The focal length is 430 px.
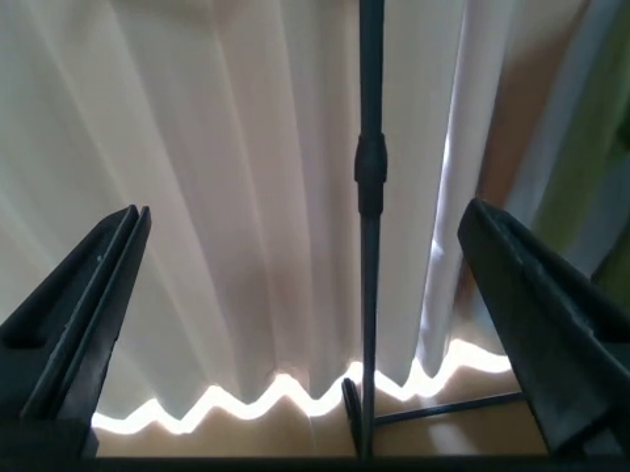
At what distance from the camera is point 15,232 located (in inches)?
24.89

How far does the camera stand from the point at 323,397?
1.13 metres

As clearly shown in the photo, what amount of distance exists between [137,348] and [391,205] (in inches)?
24.07

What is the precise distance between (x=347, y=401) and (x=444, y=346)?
28.0 cm

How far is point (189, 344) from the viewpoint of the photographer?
97.9cm

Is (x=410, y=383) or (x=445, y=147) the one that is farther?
(x=410, y=383)

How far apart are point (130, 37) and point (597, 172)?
0.64 meters

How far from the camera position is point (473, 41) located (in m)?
0.53

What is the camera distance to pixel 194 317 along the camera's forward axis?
87.3 cm

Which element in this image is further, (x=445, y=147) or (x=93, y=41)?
(x=445, y=147)

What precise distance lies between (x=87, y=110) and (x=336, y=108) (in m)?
0.34

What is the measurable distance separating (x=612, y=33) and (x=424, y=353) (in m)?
0.75

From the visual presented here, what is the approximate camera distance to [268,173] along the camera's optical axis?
2.178 ft

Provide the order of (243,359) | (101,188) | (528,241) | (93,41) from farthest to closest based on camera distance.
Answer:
(243,359), (101,188), (93,41), (528,241)

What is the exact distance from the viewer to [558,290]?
0.10 meters

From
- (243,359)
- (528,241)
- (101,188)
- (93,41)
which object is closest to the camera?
(528,241)

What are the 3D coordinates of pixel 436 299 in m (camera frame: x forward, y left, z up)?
(0.910, -0.241, -0.130)

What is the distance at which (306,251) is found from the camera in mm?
764

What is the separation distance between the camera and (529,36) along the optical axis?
59.2 cm

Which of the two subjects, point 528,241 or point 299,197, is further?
point 299,197

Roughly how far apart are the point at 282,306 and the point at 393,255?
0.866 ft

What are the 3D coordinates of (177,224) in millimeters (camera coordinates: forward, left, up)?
(663, 218, 18)

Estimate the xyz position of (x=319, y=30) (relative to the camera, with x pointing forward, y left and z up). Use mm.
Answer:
(527, -3, 249)
